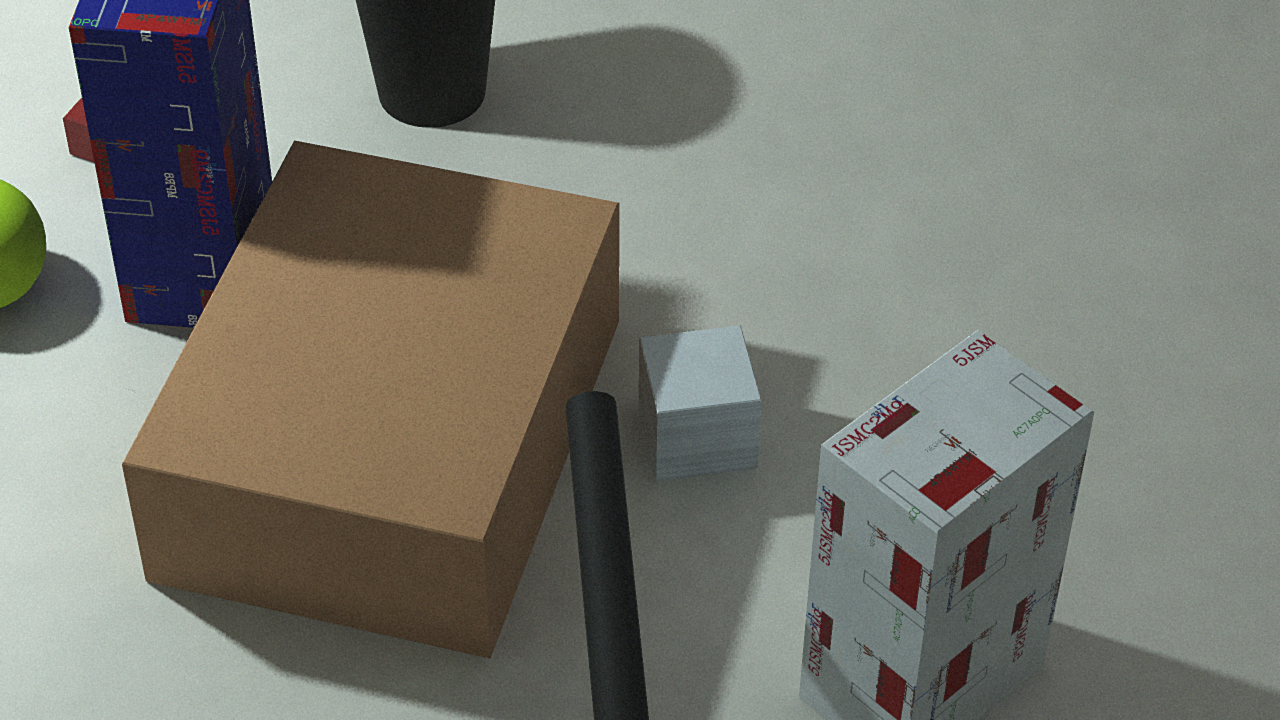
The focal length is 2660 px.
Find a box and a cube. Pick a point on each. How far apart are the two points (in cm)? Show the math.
Box: at (172, 143), depth: about 123.8 cm
Cube: at (699, 402), depth: about 123.2 cm
Offset across the image: about 27.3 cm
Depth offset = 123.8 - 123.2 = 0.6 cm
Total distance = sqrt(offset across the image^2 + depth offset^2) = sqrt(27.3^2 + 0.6^2) = 27.3 cm
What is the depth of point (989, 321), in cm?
133.8
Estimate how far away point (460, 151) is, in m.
1.42
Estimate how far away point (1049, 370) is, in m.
1.31
